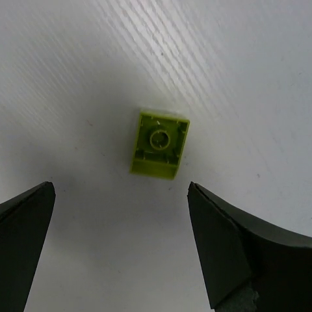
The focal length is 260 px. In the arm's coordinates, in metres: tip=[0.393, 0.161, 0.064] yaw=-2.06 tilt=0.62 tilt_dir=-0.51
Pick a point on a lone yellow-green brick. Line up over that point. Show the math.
Lone yellow-green brick: at (160, 144)
Going straight down, the gripper lands at: (122, 166)
Gap right in the picture ≈ 0.025 m
Gap up in the picture ≈ 0.021 m
Picture right, in the arm's axes = (cos(yaw), sin(yaw)) = (cos(-2.06), sin(-2.06)) = (-0.470, -0.883)
Picture up, in the arm's axes = (-sin(yaw), cos(yaw)) = (0.883, -0.470)
Move = gap right × picture right + gap up × picture up = 0.025 × (-0.470, -0.883) + 0.021 × (0.883, -0.470) = (0.007, -0.032) m
New position = tip + move = (0.393, 0.161) + (0.007, -0.032) = (0.400, 0.129) m
Distance to move = √(0.007² + (-0.032)²) = 0.033 m
Lined up before moving (within 0.02 m)? 0.033 ≥ 0.02, so no
